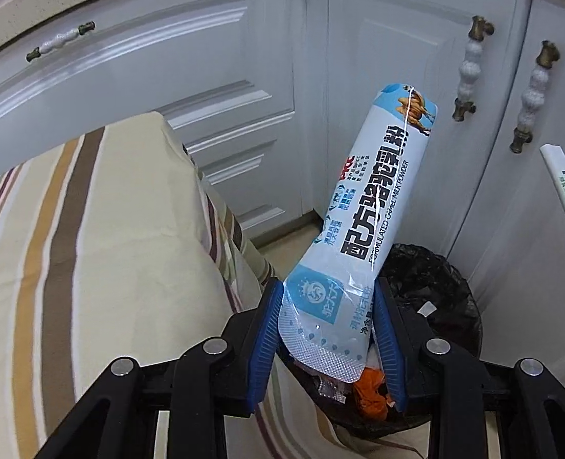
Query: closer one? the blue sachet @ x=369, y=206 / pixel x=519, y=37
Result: The blue sachet @ x=369, y=206.
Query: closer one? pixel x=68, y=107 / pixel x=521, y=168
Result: Pixel x=521, y=168.
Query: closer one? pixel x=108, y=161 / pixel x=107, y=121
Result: Pixel x=108, y=161.
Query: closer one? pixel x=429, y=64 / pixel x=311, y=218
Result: Pixel x=429, y=64.
